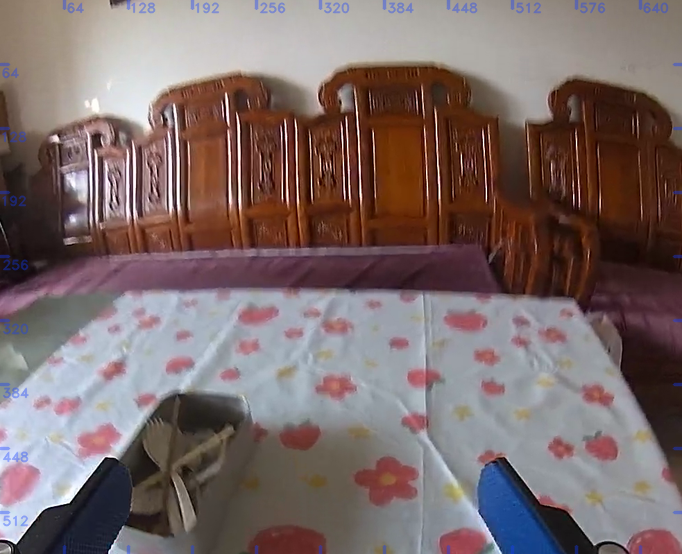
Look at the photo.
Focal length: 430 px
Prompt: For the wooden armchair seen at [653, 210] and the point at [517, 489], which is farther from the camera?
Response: The wooden armchair seen at [653, 210].

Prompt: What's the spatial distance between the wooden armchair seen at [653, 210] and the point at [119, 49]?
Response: 219cm.

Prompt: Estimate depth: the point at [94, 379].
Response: 61cm.

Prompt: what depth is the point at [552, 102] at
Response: 127cm.

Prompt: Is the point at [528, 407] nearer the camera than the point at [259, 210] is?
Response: Yes.

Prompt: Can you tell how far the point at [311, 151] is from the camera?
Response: 146cm.

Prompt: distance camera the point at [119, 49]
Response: 148cm.

